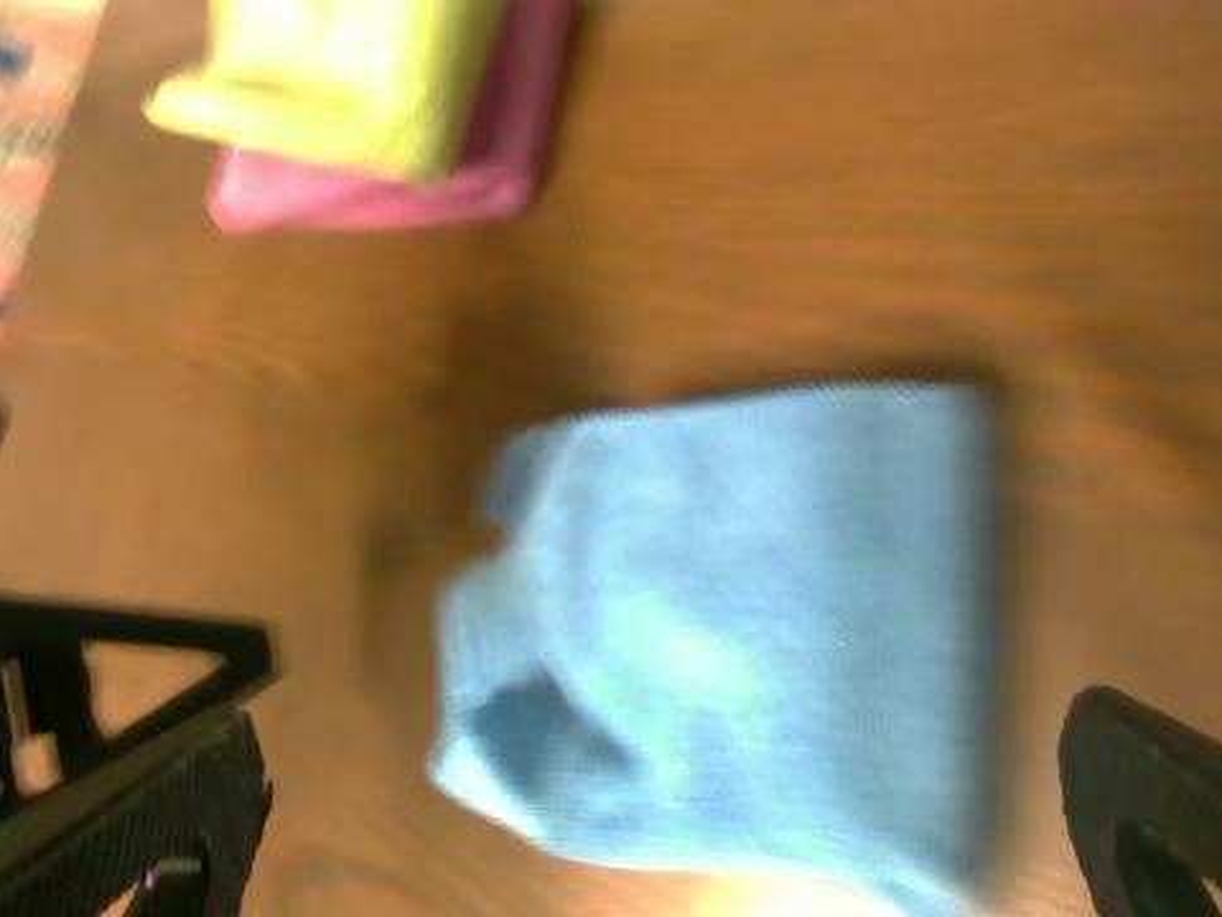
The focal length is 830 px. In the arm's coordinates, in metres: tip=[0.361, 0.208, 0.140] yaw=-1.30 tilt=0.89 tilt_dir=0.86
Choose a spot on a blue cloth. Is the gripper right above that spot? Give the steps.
Blue cloth: at (714, 635)
Spot straight below the gripper: (928, 726)
Gap right in the picture: about -0.051 m
Gap up in the picture: about 0.021 m
Picture right, in the arm's axes = (cos(yaw), sin(yaw)) = (cos(-1.30), sin(-1.30)) = (0.267, -0.964)
Picture up, in the arm's axes = (-sin(yaw), cos(yaw)) = (0.964, 0.267)
Move = gap right * picture right + gap up * picture up = -0.051 * (0.267, -0.964) + 0.021 * (0.964, 0.267) = (0.007, 0.055) m
New position = tip + move = (0.361, 0.208) + (0.007, 0.055) = (0.368, 0.263) m
Distance to move = sqrt(0.007^2 + 0.055^2) = 0.055 m
Lined up (within 0.02 m)? 0.055 >= 0.02, so no
